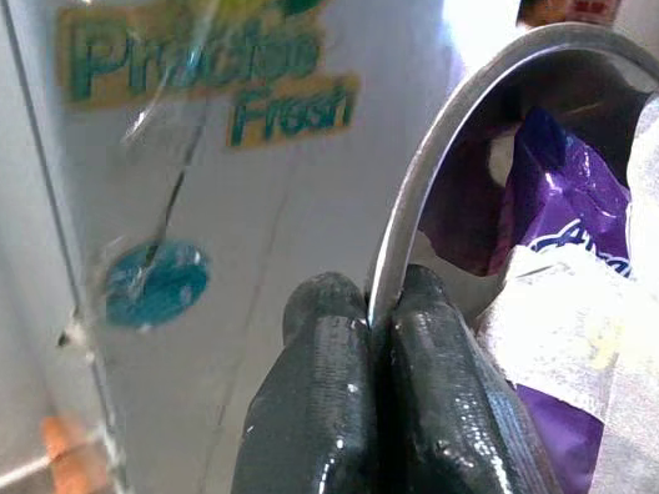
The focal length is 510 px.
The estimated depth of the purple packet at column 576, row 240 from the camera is 11.8 cm.
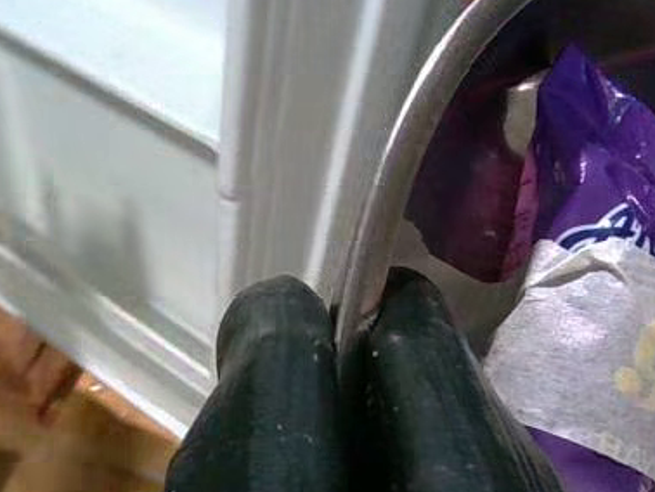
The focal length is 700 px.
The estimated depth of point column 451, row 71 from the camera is 9.1 cm.
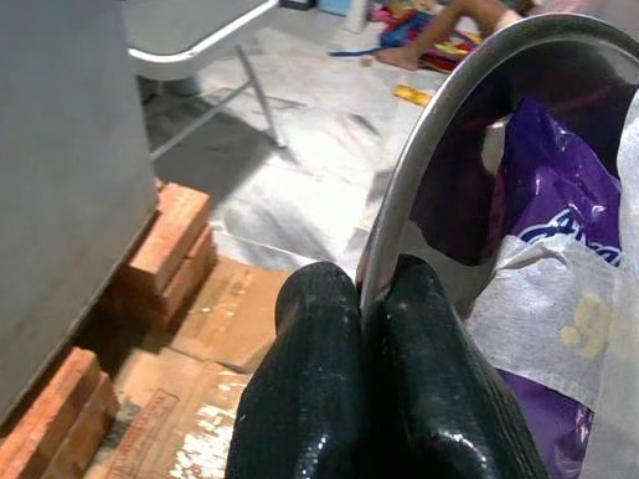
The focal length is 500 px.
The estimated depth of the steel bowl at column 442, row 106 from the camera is 9.2 cm.
